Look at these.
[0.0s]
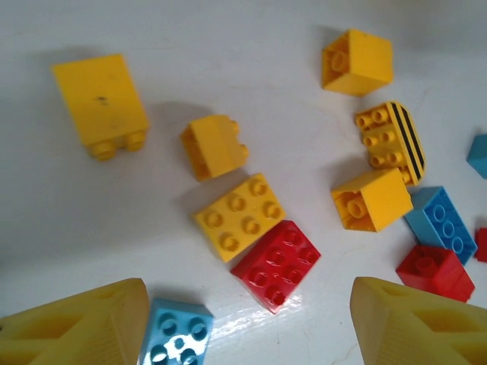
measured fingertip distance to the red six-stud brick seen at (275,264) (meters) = 0.085
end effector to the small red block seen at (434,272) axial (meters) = 0.098
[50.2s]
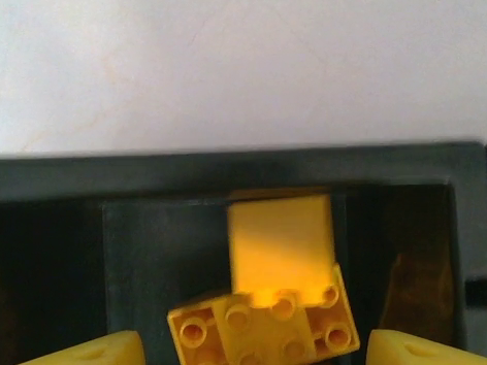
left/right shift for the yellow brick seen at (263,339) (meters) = 0.003 to the right
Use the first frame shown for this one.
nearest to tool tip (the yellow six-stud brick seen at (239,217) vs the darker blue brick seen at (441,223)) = yellow six-stud brick
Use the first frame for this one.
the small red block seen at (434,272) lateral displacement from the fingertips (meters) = 0.136 to the right
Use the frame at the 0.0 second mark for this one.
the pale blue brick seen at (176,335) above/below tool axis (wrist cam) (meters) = 0.066 down
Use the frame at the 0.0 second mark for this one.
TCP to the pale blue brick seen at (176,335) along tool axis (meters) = 0.035
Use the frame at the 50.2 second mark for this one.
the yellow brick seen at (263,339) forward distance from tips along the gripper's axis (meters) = 0.032
